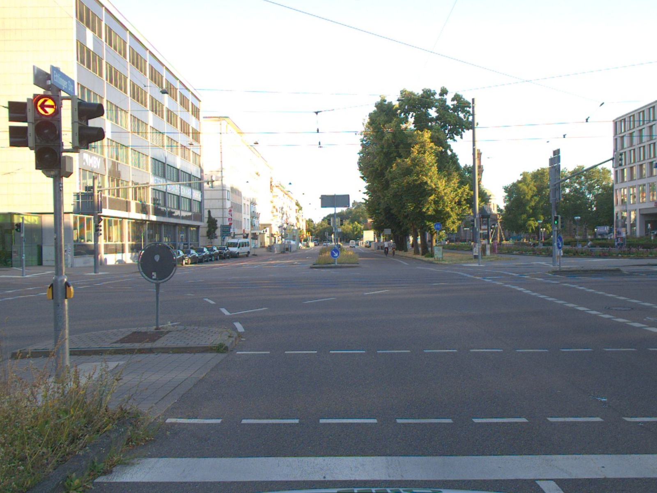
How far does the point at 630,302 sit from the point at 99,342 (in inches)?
493

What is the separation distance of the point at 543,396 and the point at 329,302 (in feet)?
34.8

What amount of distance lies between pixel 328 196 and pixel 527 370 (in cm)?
3833

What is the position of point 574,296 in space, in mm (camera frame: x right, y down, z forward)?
(6696, 1283, 17801)

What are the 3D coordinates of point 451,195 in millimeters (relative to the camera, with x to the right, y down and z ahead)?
(10514, -4171, 56343)

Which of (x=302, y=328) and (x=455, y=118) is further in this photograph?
(x=455, y=118)

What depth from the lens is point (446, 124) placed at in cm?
6710

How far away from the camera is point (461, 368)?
8.42m

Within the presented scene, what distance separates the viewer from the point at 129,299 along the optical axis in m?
19.5

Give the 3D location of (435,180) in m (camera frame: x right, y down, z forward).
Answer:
(9.22, -5.48, 57.07)

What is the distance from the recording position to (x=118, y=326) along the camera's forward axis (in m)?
13.5

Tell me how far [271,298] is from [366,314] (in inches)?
175

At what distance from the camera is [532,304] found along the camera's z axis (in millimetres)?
16094

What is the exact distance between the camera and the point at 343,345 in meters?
10.4

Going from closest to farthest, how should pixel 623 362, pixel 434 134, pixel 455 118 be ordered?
pixel 623 362 → pixel 434 134 → pixel 455 118

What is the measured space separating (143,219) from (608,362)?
65.8m

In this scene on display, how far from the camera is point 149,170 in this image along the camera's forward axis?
242ft

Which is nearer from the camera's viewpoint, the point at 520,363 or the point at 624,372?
the point at 624,372

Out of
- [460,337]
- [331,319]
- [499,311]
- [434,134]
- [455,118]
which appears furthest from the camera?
[455,118]

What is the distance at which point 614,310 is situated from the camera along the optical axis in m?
14.8

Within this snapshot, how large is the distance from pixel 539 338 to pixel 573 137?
17063 millimetres

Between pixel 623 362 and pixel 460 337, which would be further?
pixel 460 337

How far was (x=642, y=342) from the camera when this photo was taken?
10.4 meters
